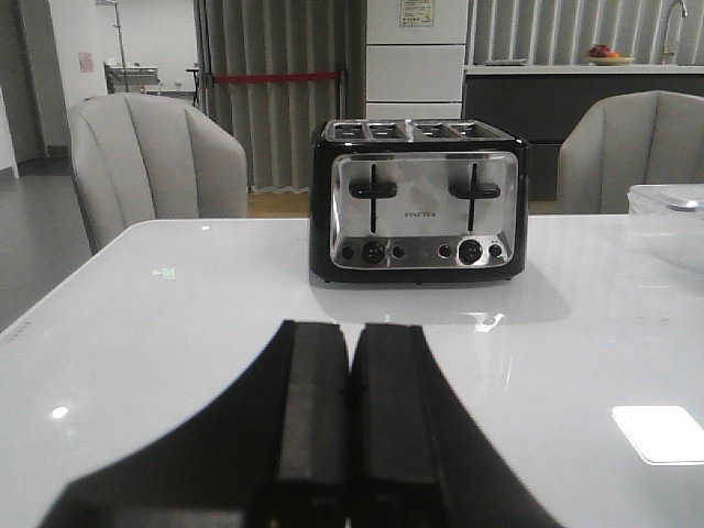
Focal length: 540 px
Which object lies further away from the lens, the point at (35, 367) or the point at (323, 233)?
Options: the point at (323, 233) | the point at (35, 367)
the point at (323, 233)
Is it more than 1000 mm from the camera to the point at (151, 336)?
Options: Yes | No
No
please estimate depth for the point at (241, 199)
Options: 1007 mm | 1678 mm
1678 mm
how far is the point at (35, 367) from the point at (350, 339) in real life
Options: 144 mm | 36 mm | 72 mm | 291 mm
291 mm
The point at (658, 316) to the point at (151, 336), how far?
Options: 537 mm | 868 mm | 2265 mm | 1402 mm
537 mm
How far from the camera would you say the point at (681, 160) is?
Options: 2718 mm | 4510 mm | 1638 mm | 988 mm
1638 mm
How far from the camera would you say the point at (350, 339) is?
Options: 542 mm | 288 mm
542 mm
